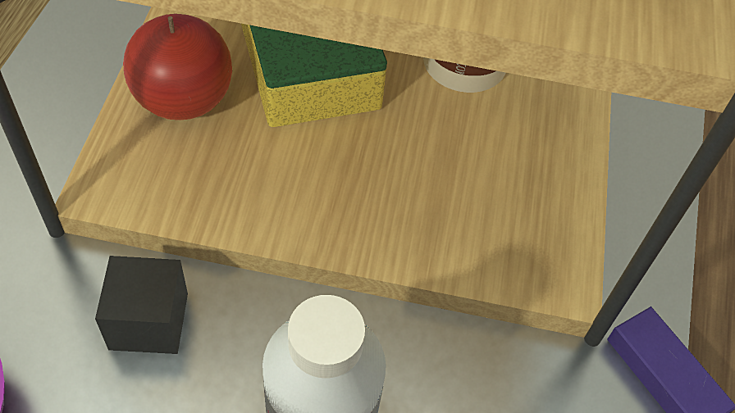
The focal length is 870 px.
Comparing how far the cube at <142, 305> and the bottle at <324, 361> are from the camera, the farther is the cube.
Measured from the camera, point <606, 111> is 53.9 cm away.
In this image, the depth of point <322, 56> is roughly 49.3 cm.
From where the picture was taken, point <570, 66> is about 31.1 cm away.
